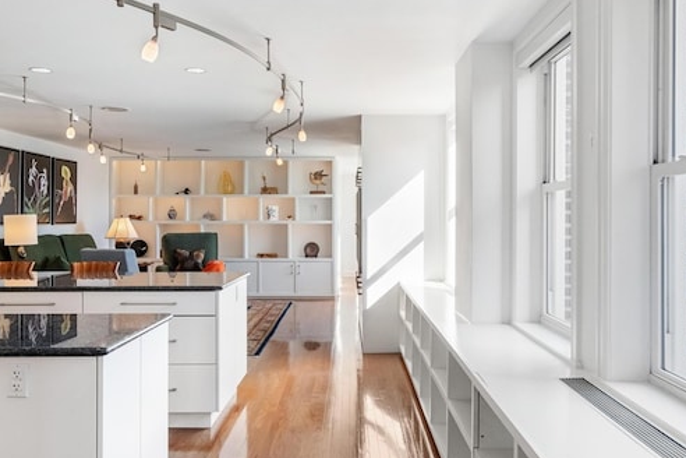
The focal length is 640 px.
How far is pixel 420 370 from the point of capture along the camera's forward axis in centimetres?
449

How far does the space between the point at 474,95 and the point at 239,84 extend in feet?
7.19

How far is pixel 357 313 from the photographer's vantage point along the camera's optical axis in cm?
902

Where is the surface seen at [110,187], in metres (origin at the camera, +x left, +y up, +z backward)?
(4.05, 0.72, -11.21)

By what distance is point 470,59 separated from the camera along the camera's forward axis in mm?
3822

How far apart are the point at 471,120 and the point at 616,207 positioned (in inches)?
63.4

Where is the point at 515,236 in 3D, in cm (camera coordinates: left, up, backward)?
(-101, -5, -372)

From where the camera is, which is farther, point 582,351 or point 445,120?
point 445,120

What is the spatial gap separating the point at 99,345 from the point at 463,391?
72.1 inches

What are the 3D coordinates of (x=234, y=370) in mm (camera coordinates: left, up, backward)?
(734, -963, -4360)

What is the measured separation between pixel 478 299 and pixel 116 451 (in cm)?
227

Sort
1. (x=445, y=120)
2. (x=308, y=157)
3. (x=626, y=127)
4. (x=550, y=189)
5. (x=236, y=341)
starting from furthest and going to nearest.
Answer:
(x=308, y=157) > (x=445, y=120) > (x=236, y=341) > (x=550, y=189) > (x=626, y=127)

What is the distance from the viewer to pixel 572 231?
8.75 feet

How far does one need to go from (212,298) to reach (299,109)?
303 cm

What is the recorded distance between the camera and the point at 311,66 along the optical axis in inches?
177

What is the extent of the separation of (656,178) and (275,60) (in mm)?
2806

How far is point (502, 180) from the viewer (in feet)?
12.4

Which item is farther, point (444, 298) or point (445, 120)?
point (445, 120)

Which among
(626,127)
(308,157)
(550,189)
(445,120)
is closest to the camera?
(626,127)

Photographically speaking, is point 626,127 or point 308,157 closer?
point 626,127

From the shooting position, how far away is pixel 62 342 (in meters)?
2.11

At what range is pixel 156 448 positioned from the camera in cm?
259

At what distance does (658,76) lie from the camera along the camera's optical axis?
7.40ft
